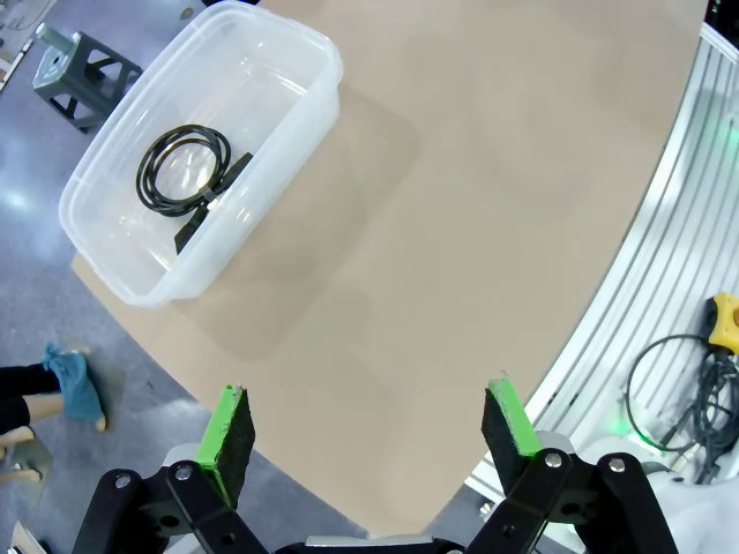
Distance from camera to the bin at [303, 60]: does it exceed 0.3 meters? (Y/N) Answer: Y
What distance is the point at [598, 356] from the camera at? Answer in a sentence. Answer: From the viewpoint of this photo, the point at [598, 356] is 55 centimeters away.
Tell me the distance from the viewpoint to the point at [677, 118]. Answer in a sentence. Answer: In this image, the depth of the point at [677, 118] is roughly 56 centimeters.
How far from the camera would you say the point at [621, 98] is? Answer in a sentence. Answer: The point at [621, 98] sits 43 centimeters from the camera.
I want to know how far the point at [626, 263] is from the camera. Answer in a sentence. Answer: The estimated depth of the point at [626, 263] from the camera is 55 centimeters.
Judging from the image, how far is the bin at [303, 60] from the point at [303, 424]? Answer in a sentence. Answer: In the real scene, the bin at [303, 60] and the point at [303, 424] are separated by 41 centimeters, point to point.
